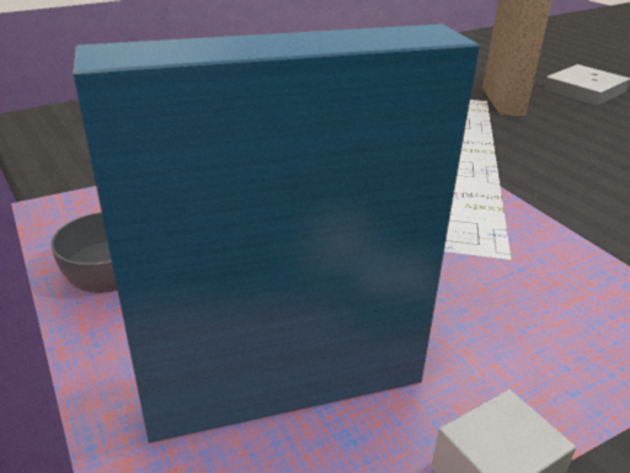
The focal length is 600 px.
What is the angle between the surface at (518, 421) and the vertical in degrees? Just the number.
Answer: 90
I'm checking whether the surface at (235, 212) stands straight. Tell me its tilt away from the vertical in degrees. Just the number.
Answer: 0
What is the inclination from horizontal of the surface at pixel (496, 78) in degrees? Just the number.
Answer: 90
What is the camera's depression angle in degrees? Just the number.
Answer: 33
